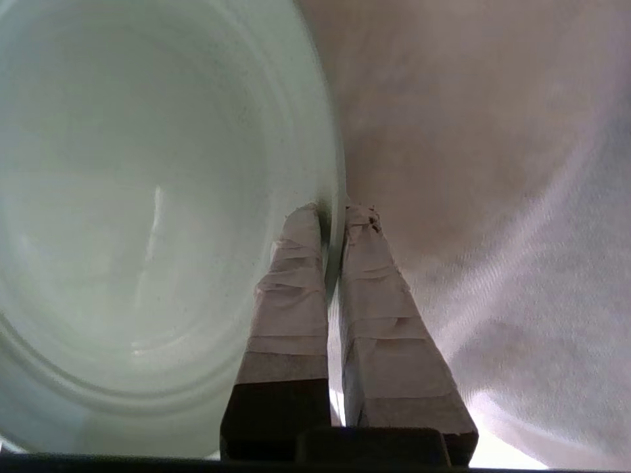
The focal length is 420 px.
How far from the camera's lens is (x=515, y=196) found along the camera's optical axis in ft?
0.359

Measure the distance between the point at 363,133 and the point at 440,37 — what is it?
0.029 metres

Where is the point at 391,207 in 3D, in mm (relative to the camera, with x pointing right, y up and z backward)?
(21, 8, -118)

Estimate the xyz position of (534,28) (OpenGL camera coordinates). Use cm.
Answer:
(5.0, 4.8, -9.9)

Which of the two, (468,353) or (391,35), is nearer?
(391,35)

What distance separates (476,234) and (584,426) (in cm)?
6.9

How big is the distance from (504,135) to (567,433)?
3.70 inches

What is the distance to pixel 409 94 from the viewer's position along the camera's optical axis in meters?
0.111

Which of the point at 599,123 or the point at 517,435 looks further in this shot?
the point at 517,435

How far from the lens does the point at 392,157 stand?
0.115m

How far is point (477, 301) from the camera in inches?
4.78

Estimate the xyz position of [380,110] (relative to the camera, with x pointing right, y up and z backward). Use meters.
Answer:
(0.017, 0.033, -0.114)

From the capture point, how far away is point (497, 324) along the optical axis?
0.123m

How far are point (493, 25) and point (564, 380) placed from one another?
0.322 ft

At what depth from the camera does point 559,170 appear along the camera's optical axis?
0.346 feet

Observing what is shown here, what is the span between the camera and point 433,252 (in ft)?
0.390

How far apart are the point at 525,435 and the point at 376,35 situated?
130mm

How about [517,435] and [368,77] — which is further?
[517,435]

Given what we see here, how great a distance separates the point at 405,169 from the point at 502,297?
0.146ft

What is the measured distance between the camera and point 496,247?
4.51 inches

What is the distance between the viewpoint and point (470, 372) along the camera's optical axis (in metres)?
0.133
